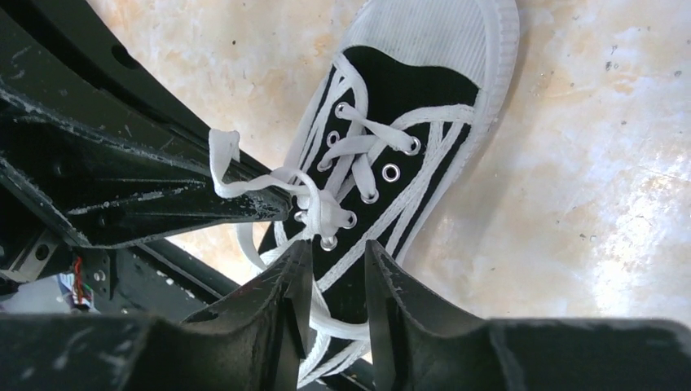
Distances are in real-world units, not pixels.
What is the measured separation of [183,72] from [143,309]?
0.276 meters

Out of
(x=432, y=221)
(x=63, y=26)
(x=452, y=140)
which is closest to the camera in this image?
(x=63, y=26)

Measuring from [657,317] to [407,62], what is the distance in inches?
6.74

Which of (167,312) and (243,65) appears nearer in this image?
(243,65)

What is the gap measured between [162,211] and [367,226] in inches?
3.51

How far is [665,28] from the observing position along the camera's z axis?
0.486 feet

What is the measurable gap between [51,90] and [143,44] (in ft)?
0.891

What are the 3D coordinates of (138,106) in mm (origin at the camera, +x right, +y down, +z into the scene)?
(-71, -31, 120)

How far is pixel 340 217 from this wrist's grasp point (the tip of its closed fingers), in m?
0.018

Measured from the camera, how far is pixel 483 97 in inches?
6.15

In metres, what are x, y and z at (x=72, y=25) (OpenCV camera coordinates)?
(-0.084, -0.053, 0.107)

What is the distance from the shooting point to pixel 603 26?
158 mm

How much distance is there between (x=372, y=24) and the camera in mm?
169

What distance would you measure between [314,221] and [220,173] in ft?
0.148

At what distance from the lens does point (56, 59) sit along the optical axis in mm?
101

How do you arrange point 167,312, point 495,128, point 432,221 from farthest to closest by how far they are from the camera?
point 167,312
point 432,221
point 495,128

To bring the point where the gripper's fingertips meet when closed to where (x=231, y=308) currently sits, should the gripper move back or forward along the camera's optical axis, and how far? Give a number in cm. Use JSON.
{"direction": "back", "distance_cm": 7.1}

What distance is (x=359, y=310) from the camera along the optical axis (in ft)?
0.578

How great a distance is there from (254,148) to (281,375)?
22.3 cm

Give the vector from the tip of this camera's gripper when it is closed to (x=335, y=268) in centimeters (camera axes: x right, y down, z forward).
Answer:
(-0.1, 1.3, 1.8)

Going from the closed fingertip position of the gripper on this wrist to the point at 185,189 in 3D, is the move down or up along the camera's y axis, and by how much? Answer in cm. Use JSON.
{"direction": "up", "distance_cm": 2.4}

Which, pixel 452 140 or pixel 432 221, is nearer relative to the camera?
pixel 452 140

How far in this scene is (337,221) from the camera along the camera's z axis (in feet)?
0.531

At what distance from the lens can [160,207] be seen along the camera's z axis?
145mm

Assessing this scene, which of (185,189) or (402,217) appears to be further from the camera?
(402,217)

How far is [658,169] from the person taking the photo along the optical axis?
15.8cm

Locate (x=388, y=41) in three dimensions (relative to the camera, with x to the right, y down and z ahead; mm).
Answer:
(20, -74, 166)
